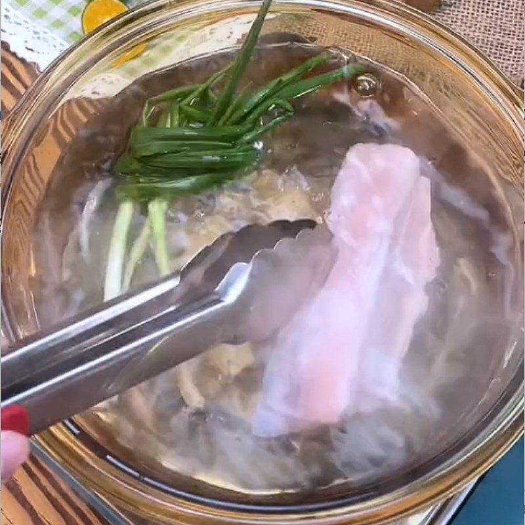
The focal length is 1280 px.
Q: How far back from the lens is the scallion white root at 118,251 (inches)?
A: 21.8
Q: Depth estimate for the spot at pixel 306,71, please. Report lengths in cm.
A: 57.7
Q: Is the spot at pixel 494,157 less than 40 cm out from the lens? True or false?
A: False.
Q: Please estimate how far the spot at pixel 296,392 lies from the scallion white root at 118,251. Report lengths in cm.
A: 10.0
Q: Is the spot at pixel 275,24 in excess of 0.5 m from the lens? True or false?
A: True.
